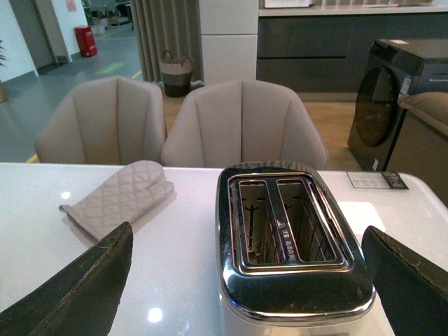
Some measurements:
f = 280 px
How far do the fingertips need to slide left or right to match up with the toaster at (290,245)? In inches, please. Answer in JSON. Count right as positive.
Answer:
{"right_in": 2.4}
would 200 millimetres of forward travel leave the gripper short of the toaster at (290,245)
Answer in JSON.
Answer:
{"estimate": false}
